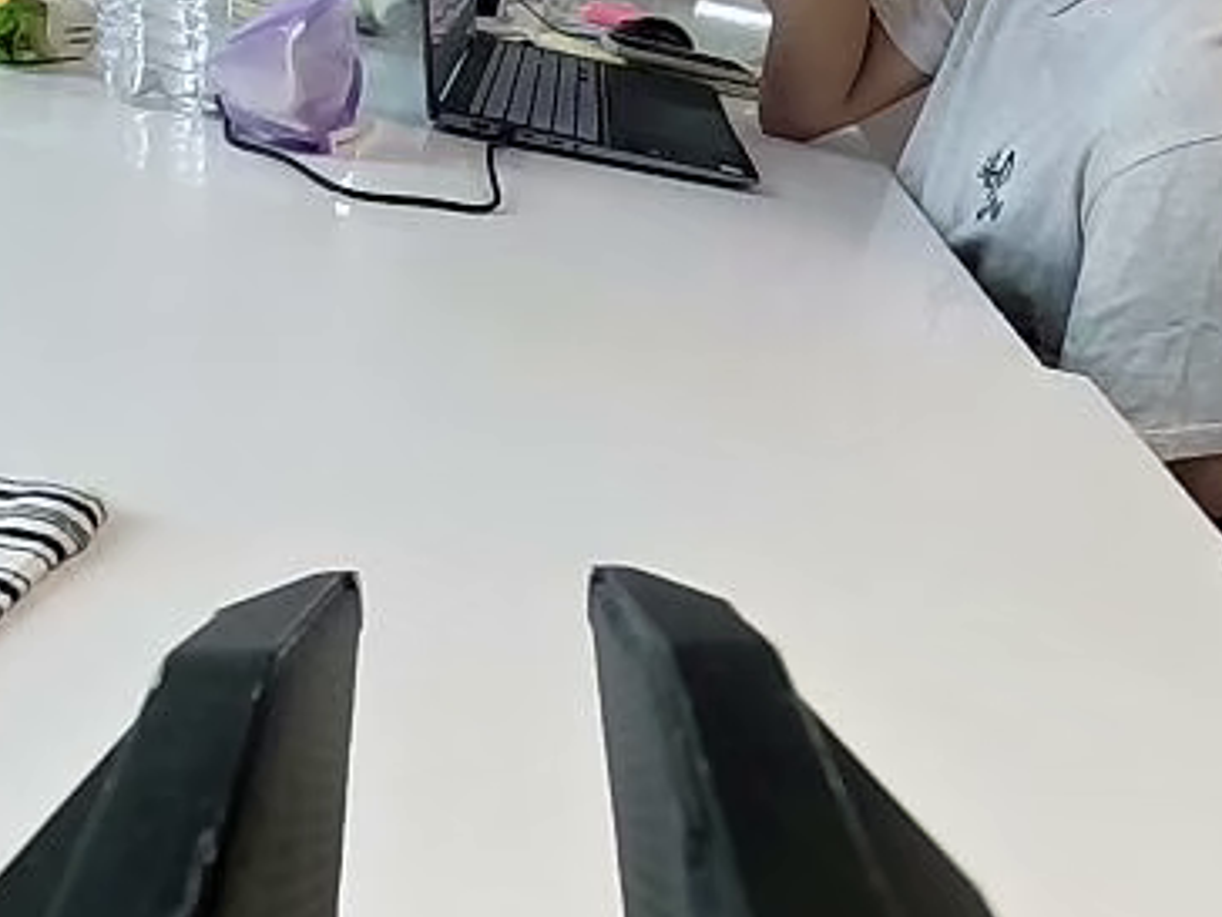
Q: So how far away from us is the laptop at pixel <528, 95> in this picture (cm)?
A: Close to 78.2 centimetres.
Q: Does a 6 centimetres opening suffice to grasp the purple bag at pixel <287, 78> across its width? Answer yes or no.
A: No
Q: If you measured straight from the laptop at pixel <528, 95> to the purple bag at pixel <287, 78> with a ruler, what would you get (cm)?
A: Roughly 24.3 centimetres in a straight line.
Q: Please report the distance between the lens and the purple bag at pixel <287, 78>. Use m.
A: The camera is 0.604 metres from the purple bag at pixel <287, 78>.
